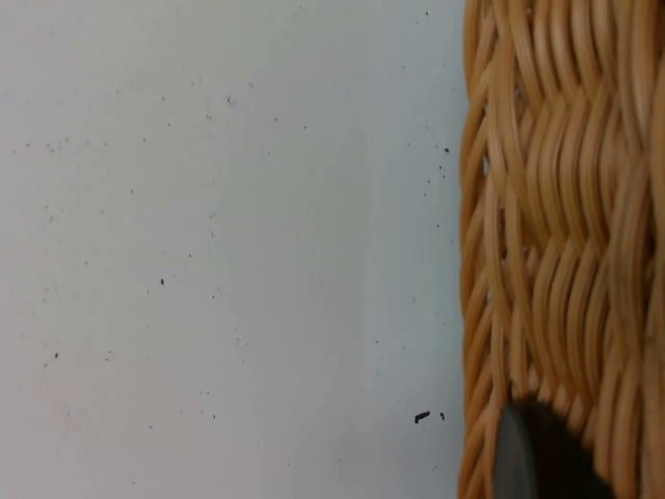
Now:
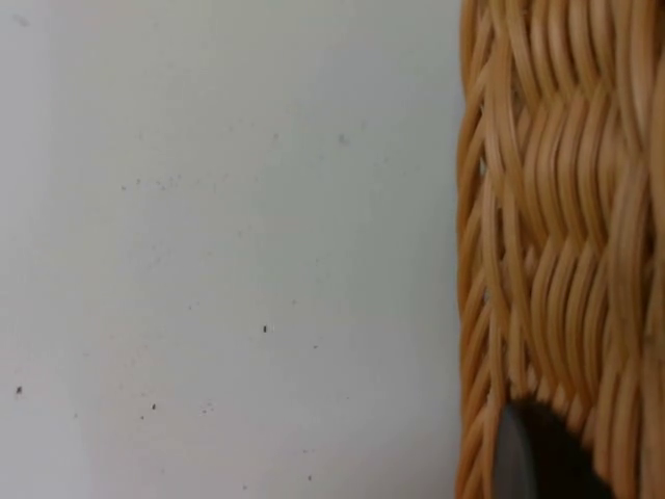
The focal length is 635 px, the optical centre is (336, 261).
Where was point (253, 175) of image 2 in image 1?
[139, 137]
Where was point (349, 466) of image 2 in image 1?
[252, 402]
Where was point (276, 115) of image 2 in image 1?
[159, 81]
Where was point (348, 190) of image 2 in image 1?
[235, 150]
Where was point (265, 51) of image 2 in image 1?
[143, 21]
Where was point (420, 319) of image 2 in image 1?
[314, 267]
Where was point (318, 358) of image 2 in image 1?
[216, 305]
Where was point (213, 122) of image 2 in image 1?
[96, 88]
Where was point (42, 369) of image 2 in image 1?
out of view
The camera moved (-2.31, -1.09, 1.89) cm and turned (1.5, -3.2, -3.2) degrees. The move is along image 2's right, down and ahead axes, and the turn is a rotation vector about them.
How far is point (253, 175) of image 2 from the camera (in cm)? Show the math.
Same point in image 1: (139, 137)
Lens distortion: small
With the camera's turn undone = (139, 137) rotated by (-1.5, 3.2, 3.2) degrees = (185, 146)
Parallax in x = 185 - 253 = -68 px
Pixels from centre = 185 - 336 = -151 px
Depth = (focal length × move right - pixels from centre × move ahead) / parallax = (635 × (-2.31) - (-151) × 1.89) / (-68) = (-1466.85 - (-285.39)) / (-68) = -1181.46 / (-68) = 17.4 cm
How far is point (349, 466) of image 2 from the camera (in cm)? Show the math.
Same point in image 1: (252, 402)
Lens distortion: small
With the camera's turn undone = (252, 402) rotated by (-1.5, 3.2, 3.2) degrees = (279, 415)
Parallax in x = 279 - 349 = -70 px
Pixels from centre = 279 - 336 = -57 px
Depth = (focal length × move right - pixels from centre × move ahead) / parallax = (635 × (-2.31) - (-57) × 1.89) / (-70) = (-1466.85 - (-107.73)) / (-70) = -1359.12 / (-70) = 19.4 cm
